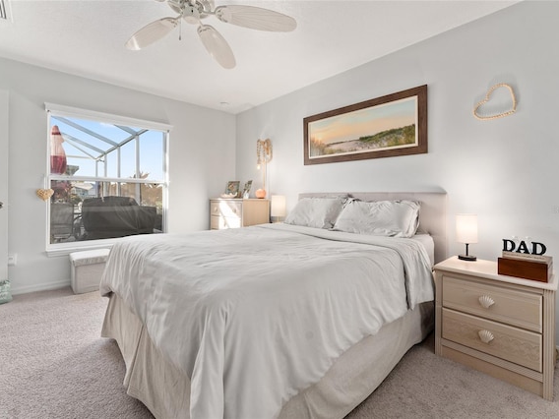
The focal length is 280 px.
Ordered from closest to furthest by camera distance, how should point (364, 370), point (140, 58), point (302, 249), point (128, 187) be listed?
point (364, 370) → point (302, 249) → point (140, 58) → point (128, 187)

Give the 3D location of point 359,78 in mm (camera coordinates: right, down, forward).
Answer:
(902, -1485, 3157)

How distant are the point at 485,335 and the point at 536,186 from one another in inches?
46.5

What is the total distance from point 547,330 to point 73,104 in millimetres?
4804

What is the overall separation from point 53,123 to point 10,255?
62.7 inches

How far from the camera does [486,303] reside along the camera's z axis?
5.79 ft

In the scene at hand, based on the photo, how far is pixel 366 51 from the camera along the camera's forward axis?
113 inches

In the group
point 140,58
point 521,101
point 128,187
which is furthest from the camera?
point 128,187

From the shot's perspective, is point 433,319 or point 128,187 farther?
point 128,187

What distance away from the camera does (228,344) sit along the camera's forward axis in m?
0.92

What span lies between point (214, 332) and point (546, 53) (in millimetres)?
2877

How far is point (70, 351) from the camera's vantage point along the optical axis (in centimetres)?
194

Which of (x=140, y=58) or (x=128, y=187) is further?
(x=128, y=187)

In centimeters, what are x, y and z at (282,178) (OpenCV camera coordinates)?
(5, -46, 409)

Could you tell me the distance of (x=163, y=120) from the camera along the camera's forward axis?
13.4 ft

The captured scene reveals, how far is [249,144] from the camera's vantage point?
4.68m

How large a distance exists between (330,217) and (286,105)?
1972 millimetres

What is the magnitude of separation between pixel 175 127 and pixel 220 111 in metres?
0.91

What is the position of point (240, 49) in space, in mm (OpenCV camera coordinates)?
(-397, -1617, 2793)

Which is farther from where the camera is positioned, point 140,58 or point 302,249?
point 140,58

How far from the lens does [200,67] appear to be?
3167 mm

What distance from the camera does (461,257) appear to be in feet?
7.21

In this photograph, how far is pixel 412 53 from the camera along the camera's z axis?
9.01 feet
